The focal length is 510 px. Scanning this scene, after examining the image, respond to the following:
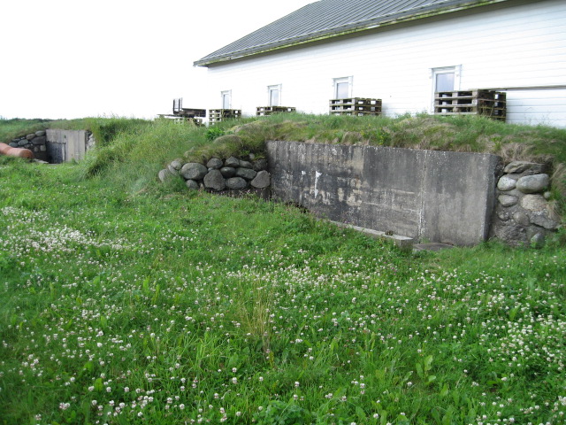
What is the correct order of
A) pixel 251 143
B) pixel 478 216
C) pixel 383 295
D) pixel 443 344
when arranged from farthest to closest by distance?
pixel 251 143
pixel 478 216
pixel 383 295
pixel 443 344

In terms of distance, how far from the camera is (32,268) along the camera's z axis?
609 cm

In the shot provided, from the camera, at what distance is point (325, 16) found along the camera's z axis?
20.4 meters

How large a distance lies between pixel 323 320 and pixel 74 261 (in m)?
3.43

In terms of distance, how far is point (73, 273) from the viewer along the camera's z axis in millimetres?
6023

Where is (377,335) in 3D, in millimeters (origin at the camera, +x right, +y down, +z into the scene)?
(866, 1126, 4723)

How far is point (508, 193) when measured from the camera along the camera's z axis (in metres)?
8.20

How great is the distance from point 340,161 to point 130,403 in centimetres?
802

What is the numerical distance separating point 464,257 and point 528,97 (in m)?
6.36

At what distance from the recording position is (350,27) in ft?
53.3

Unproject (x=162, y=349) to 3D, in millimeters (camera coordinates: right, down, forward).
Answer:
(-1013, 1147, 4312)

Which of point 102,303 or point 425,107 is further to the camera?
point 425,107

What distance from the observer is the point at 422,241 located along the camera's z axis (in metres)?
9.14

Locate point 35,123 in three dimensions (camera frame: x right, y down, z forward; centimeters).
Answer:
(-1265, -455, 2630)

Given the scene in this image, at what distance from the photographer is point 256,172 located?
12789mm

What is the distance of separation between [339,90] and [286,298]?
44.2 feet

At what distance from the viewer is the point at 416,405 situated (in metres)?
3.69

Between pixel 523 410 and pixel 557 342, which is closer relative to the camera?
pixel 523 410

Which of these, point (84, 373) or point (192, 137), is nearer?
point (84, 373)

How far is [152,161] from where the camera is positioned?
43.5 ft

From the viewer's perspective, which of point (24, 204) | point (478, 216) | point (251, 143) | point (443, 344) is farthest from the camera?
point (251, 143)

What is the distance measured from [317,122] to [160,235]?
650 centimetres

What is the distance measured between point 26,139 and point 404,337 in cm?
2398
